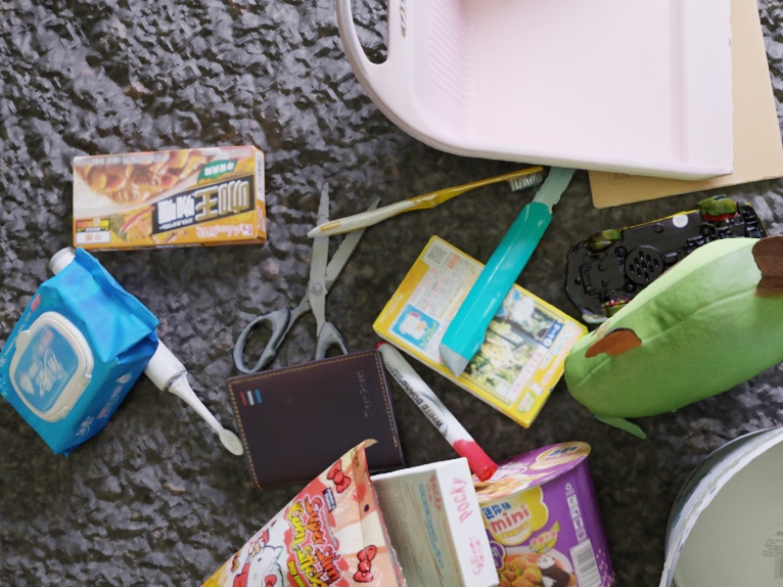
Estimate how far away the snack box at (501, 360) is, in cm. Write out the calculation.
Edges: (402, 281), (560, 380)
Real size across the line of sight ≈ 14.1 cm
Size in pixels = √((560 - 402)² + (380 - 281)²) = 186 px
Focal length ≈ 940 px
Distance = focal length · real size / size in pixels = 940 · 14.1 / 186 = 71.3 cm
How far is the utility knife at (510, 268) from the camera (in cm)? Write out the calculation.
Edges: (560, 168), (446, 366)
Real size across the line of sight ≈ 17.1 cm
Size in pixels = √((560 - 446)² + (366 - 168)²) = 228 px
Distance = focal length · real size / size in pixels = 940 · 17.1 / 228 = 70.5 cm
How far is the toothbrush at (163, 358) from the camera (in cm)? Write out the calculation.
Edges: (55, 252), (243, 454)
Real size across the line of sight ≈ 21.9 cm
Size in pixels = √((243 - 55)² + (454 - 252)²) = 276 px
Distance = focal length · real size / size in pixels = 940 · 21.9 / 276 = 74.6 cm
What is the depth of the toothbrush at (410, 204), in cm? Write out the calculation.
Edges: (307, 233), (542, 175)
Real size across the line of sight ≈ 18.8 cm
Size in pixels = √((542 - 307)² + (233 - 175)²) = 242 px
Distance = focal length · real size / size in pixels = 940 · 18.8 / 242 = 73.0 cm
